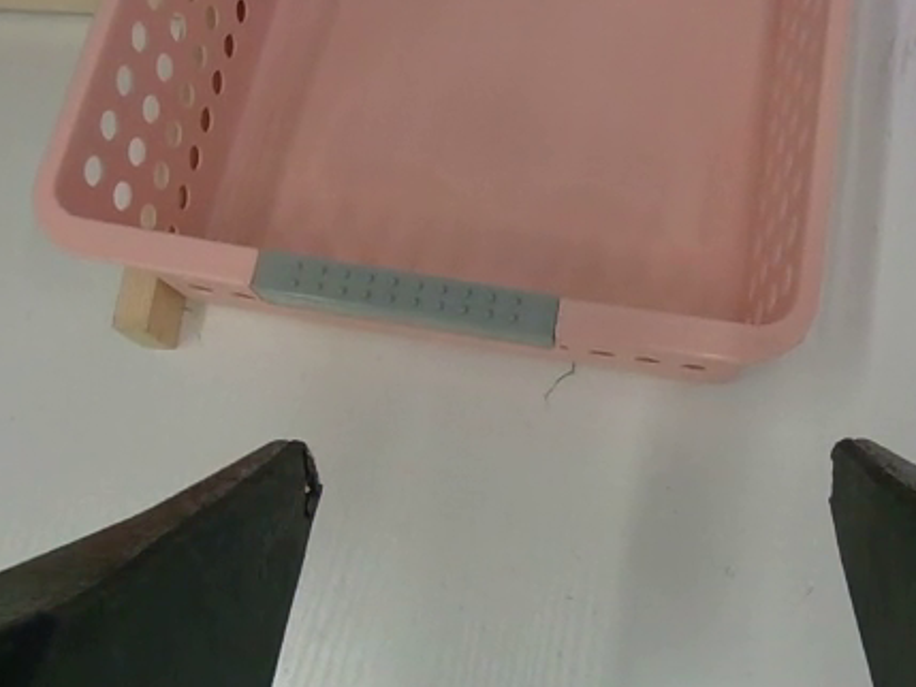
Exercise: find the lateral displacement from the fingertips to the pink basket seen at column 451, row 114. [centimeters] Something like 4.5 cm left.
In the direction the fingers point, how far is the pink basket ahead of the jaws (centimeters)? Looks like 20.3 cm.
